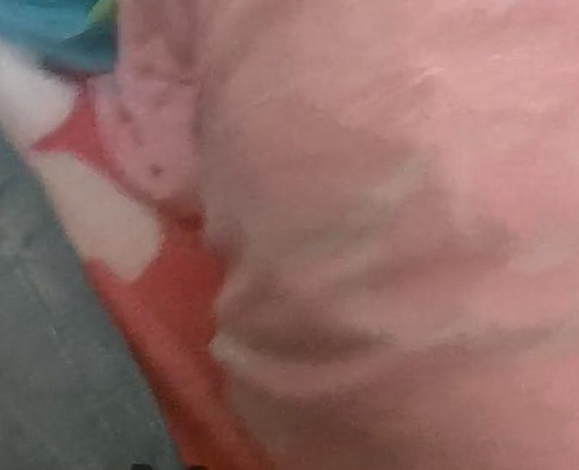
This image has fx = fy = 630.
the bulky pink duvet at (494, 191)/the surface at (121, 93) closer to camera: the bulky pink duvet at (494, 191)
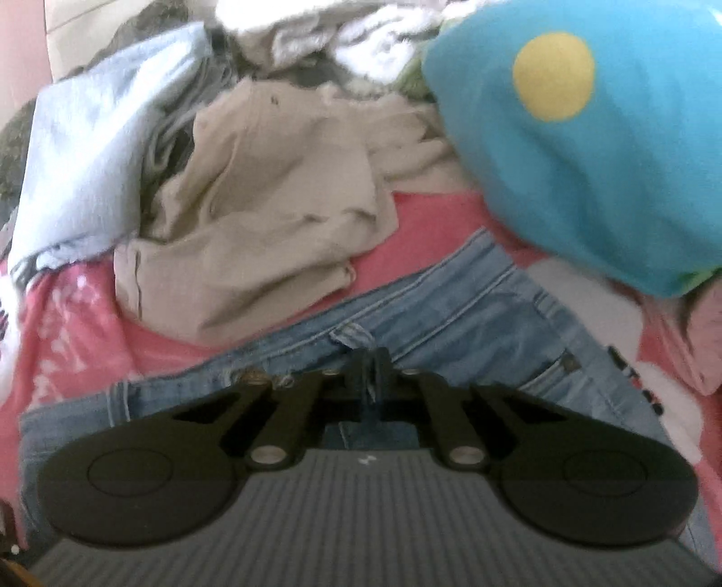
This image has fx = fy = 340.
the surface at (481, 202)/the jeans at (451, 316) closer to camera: the jeans at (451, 316)
